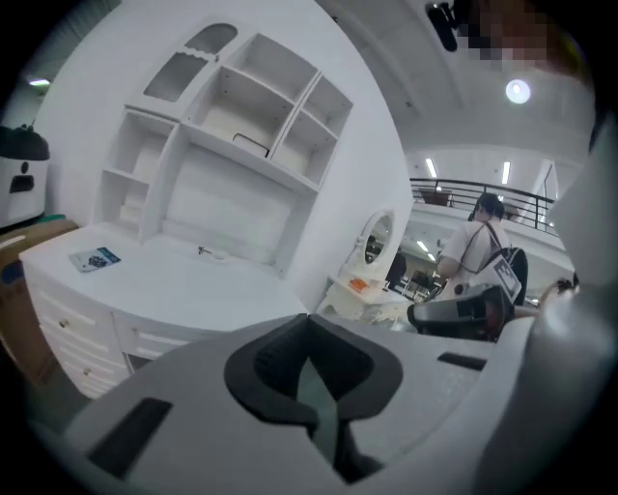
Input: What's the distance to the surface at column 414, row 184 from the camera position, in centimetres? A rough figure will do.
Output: 442 centimetres
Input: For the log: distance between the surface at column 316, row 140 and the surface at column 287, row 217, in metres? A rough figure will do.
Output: 0.50 metres
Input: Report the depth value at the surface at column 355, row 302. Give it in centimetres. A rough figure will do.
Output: 111 centimetres
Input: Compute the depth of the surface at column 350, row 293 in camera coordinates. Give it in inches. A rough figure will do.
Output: 43 inches
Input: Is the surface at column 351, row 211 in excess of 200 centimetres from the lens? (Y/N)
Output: N
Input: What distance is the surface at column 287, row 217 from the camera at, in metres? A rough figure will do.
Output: 0.92 metres
